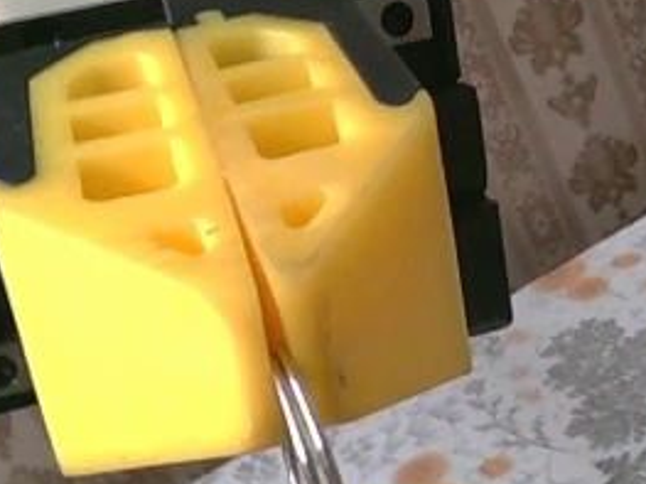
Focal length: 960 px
In this image, the depth of point (207,141) is roughly 4.2 in.
The estimated depth of point (372,347) from the camera is 3.8 in.
The 3D distance between point (372,347) and point (207,141) comes to 1.2 in.
From the lens, point (52,30) is about 5.9 in away.
The camera is separated from point (111,6) by 6.0 in.
Checking point (556,458) against point (264,278), the farther from the camera turns out to be point (556,458).
The distance from the camera to point (148,185) is 4.2 in.
In the real scene, point (556,458) and point (111,6) are separated by 19.4 in, point to point.
